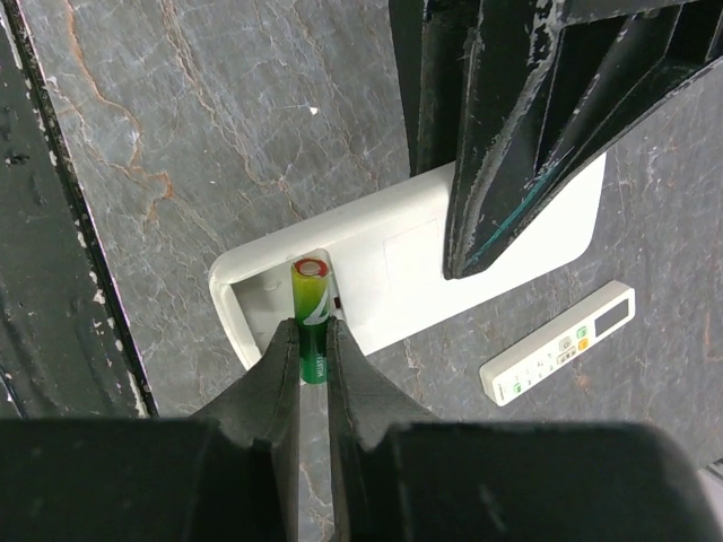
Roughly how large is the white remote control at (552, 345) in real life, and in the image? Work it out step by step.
Real size ~ 15.4 cm
Edge pixels: (484, 391), (634, 293)
Apparent size = sqrt((634 - 484)**2 + (391 - 293)**2) = 179 px
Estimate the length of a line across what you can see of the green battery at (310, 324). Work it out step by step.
Real size ~ 3.7 cm
Edge pixels: (310, 258), (310, 383)
Apparent size = 383 - 258 = 125 px
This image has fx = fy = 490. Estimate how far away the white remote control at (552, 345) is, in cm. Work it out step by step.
Depth = focal length * real size / apparent size = 490 * 15.4 / 179 = 42.2 cm
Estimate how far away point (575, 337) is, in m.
0.401
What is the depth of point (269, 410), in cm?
7.9
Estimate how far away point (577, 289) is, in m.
0.409
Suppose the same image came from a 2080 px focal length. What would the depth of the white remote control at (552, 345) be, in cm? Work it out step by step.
Depth = focal length * real size / apparent size = 2080 * 15.4 / 179 = 178.9 cm
